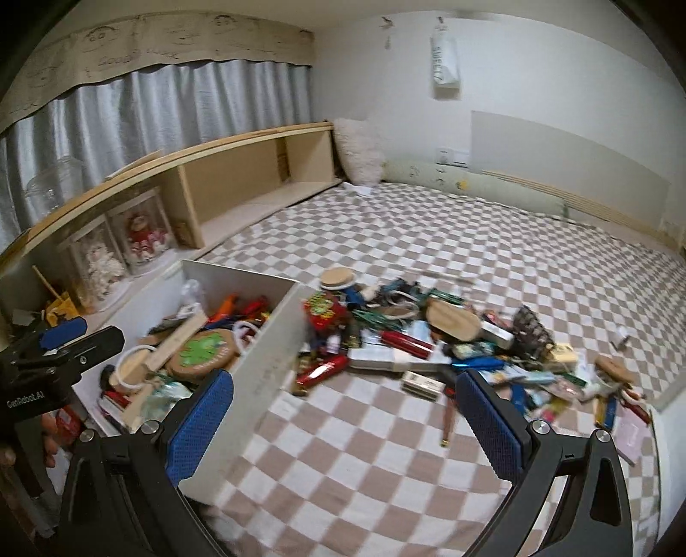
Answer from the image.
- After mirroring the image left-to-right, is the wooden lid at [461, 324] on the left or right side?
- left
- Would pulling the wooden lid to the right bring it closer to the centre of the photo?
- no
